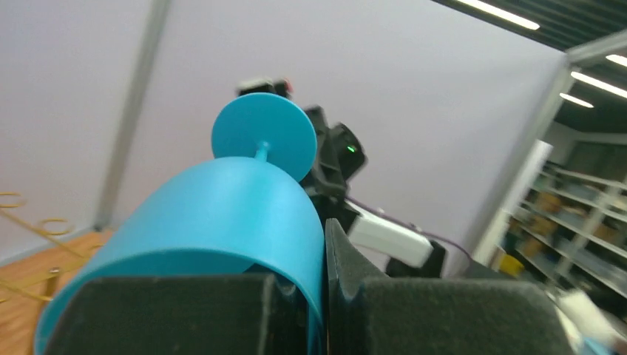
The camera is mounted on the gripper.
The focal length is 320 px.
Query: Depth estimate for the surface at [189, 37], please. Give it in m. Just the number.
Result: 0.859
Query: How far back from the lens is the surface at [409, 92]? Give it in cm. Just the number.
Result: 79.8
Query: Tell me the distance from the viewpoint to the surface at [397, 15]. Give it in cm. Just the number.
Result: 76.7
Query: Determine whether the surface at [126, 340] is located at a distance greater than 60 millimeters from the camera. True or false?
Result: false
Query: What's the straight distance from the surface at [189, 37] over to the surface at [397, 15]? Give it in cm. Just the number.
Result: 54.9
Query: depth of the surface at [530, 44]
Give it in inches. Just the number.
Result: 29.0
